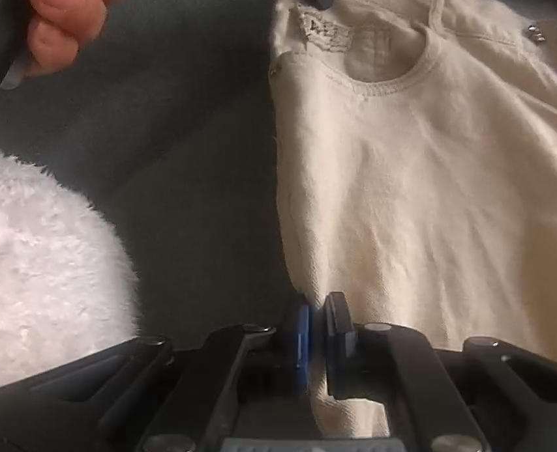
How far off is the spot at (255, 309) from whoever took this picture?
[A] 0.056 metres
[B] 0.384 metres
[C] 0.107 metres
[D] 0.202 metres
[D]
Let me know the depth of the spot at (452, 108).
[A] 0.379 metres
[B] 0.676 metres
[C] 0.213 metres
[C]
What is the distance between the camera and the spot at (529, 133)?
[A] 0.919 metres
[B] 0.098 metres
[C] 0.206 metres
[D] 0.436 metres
[C]
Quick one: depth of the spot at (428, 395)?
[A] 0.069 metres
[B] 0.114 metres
[A]
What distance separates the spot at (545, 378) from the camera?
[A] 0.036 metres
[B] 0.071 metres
[B]
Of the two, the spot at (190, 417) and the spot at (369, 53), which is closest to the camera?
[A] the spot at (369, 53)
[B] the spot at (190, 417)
[B]
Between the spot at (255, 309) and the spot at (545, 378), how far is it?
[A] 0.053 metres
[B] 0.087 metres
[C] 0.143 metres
[C]
